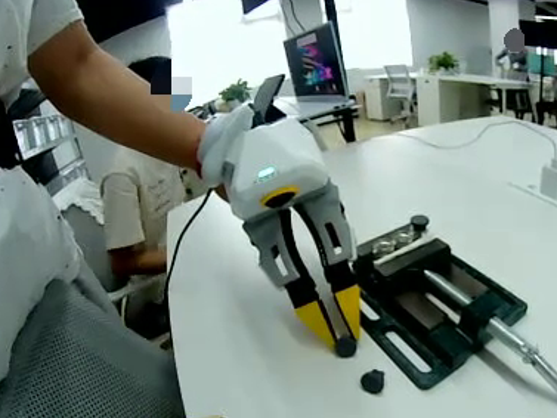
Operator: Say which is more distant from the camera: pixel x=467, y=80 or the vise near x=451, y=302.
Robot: pixel x=467, y=80
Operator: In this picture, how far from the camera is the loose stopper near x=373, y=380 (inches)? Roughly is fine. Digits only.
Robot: 8
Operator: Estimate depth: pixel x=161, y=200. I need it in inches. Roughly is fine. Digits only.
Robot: 37
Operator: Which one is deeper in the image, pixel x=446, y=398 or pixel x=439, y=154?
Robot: pixel x=439, y=154
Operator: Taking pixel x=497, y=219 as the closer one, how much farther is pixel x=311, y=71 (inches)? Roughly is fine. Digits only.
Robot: 23
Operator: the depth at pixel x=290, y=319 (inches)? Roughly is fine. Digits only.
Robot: 12
